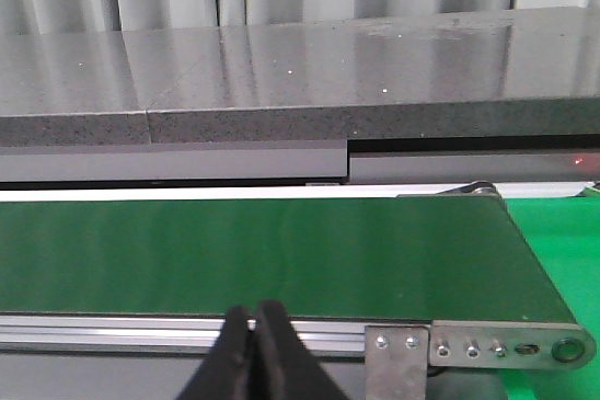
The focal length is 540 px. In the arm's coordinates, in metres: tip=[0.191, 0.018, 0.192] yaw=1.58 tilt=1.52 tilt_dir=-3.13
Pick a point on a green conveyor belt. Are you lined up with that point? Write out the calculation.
Green conveyor belt: at (563, 229)
Spot straight below the gripper: below the picture
Offset right in the picture: about 0.261 m
Offset up in the picture: about 0.330 m
Picture right, in the arm's axes = (cos(yaw), sin(yaw)) = (cos(1.58), sin(1.58)) = (-0.009, 1.000)
Picture up, in the arm's axes = (-sin(yaw), cos(yaw)) = (-1.000, -0.009)
Move = offset right * picture right + offset up * picture up = 0.261 * (-0.009, 1.000) + 0.330 * (-1.000, -0.009) = (-0.332, 0.258) m
Goal = tip + move = (0.191, 0.018) + (-0.332, 0.258) = (-0.141, 0.276) m
Distance to move = sqrt((-0.332)^2 + 0.258^2) = 0.420 m
Lined up (within 0.02 m)? 0.420 >= 0.02, so no
